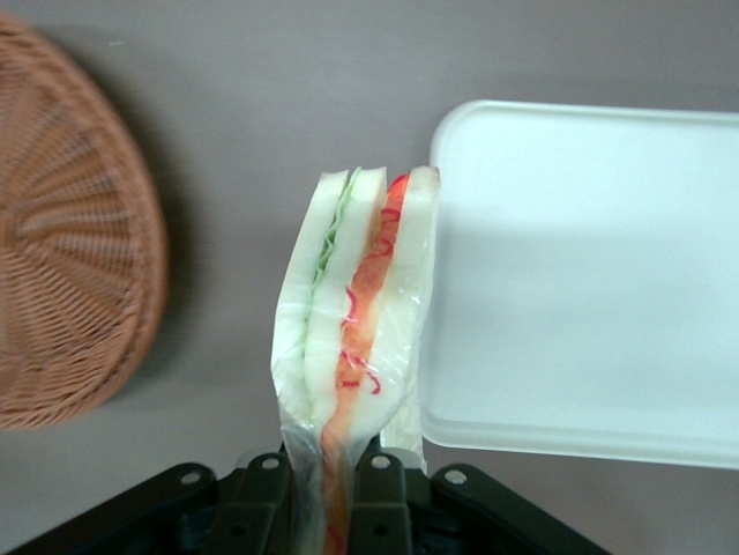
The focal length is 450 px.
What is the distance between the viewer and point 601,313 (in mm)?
339

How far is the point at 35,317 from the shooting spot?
35.1cm

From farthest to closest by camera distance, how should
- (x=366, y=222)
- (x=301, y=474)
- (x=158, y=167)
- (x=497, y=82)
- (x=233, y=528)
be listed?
(x=158, y=167) > (x=497, y=82) > (x=366, y=222) > (x=301, y=474) > (x=233, y=528)

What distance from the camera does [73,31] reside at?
304mm

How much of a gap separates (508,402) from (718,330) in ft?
0.545

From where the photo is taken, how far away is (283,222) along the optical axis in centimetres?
33.4

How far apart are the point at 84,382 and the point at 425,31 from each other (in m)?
0.344

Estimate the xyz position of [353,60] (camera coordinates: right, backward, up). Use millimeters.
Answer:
(-13, -301, 150)

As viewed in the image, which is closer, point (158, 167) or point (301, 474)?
point (301, 474)

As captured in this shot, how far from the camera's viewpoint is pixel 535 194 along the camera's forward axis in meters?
0.318

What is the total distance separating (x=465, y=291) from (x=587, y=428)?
156 mm

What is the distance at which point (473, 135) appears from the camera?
0.308m

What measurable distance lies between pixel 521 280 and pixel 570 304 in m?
0.043

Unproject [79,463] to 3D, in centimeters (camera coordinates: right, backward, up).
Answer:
(-26.9, -40.7, -16.4)

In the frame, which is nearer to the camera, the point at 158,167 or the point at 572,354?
the point at 158,167

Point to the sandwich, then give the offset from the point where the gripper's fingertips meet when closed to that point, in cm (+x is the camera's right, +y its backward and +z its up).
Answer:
[352, 313], offset (0.6, 2.3, 4.3)

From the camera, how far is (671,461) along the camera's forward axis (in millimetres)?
369

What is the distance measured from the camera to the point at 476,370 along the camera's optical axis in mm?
358
